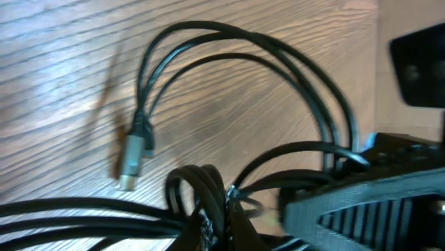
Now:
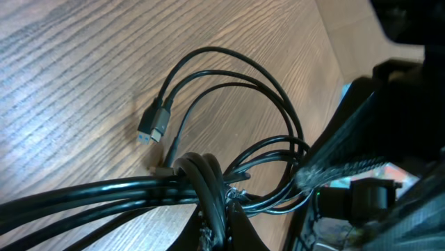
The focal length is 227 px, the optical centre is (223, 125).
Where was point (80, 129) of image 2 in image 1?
[69, 93]
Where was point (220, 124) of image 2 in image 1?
[231, 135]
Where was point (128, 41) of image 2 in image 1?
[163, 11]
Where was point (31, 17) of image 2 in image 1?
out of view
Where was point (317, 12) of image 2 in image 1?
[374, 48]
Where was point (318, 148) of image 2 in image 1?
moved
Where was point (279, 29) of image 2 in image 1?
[329, 53]
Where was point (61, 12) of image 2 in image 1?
out of view
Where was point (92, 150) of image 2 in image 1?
[74, 123]
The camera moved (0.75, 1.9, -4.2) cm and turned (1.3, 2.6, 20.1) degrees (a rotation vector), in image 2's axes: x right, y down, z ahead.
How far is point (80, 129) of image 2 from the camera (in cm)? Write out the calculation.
Match in image 1: (69, 93)
Lens distortion: small
Corrected for the turn = (69, 93) rotated by (-1.3, -2.6, -20.1) degrees = (53, 156)
Parallax in x = 53 - 80 = -27 px
Pixels from centre = 53 - 223 = -170 px
Depth = (focal length * move right - pixels from centre * move ahead) / parallax = (227 * 0.75 - (-170) * (-4.2)) / (-27) = (170.25 - 714) / (-27) = -543.75 / (-27) = 20.1 cm
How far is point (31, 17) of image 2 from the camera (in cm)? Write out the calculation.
Match in image 1: out of view, so can't triangulate
Depth ~ 18.6 cm
